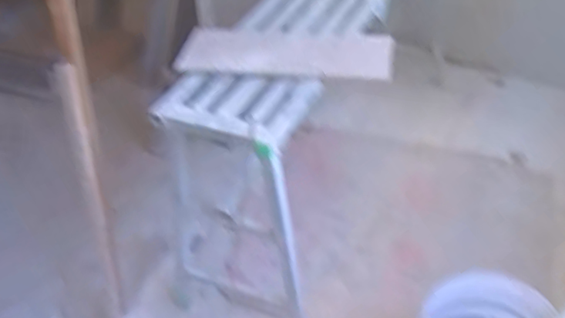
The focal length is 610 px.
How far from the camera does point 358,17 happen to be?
1.463 metres

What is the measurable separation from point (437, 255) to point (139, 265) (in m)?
0.867

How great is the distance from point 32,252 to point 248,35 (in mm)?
931

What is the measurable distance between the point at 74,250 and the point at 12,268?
180mm

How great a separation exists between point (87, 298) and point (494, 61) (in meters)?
1.629

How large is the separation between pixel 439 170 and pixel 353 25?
2.366 feet

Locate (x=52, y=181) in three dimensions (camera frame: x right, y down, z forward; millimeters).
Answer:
(-733, 72, 1954)

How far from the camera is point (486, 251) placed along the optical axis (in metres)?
1.677

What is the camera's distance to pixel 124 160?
2078mm

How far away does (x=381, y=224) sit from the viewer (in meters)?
1.795

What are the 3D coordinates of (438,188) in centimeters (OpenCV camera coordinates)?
(49.2, 9.3, 190.5)

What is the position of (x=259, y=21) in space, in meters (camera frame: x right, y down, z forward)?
(-0.056, -0.332, 1.466)

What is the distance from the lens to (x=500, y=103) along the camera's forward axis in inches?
85.61

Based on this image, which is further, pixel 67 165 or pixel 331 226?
pixel 67 165

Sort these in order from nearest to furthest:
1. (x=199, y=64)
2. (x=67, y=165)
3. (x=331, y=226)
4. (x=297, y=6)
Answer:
1. (x=199, y=64)
2. (x=297, y=6)
3. (x=331, y=226)
4. (x=67, y=165)

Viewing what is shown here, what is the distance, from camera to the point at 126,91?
2.279 meters

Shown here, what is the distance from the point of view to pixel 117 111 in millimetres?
2311

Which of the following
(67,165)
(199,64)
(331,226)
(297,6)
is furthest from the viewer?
(67,165)

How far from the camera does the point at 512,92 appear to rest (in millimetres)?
2196

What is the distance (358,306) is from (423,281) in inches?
7.42

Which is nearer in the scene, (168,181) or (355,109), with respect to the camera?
(168,181)

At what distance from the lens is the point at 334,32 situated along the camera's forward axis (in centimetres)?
143.9

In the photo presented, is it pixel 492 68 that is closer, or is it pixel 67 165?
pixel 67 165
